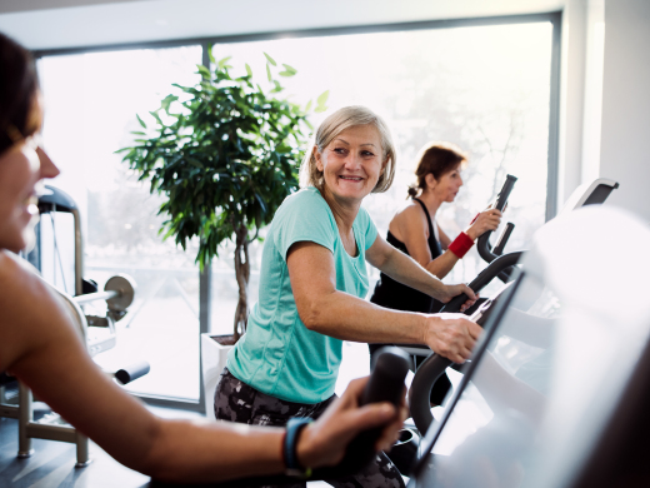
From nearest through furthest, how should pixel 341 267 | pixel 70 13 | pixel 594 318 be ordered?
pixel 594 318
pixel 341 267
pixel 70 13

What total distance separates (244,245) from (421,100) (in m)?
1.42

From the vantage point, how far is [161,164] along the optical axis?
2.76 m

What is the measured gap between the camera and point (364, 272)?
1349mm

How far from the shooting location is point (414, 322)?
35.1 inches

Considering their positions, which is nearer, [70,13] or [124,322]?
[70,13]

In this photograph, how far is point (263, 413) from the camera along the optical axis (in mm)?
1171

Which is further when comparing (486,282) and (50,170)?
(486,282)

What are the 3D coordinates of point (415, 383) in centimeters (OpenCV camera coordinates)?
(17, 25, 89)

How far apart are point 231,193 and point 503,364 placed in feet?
6.16

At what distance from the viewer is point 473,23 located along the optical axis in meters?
2.88

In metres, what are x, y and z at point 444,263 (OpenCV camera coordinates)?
(0.48, 0.08, 1.96)

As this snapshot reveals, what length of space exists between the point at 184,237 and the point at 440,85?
176 centimetres

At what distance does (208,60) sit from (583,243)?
312cm

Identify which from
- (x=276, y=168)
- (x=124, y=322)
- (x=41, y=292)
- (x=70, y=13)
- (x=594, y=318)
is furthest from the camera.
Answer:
(x=124, y=322)

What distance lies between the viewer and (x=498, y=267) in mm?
1351

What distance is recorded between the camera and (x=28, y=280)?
650 mm

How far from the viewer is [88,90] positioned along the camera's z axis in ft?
11.8

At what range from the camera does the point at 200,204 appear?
2.40 m

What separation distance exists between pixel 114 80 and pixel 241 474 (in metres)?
3.50

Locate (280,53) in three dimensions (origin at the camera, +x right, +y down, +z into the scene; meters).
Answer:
(-0.29, -1.23, 3.18)

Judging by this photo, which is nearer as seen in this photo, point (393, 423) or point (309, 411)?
point (393, 423)

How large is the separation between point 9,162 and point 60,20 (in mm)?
3155
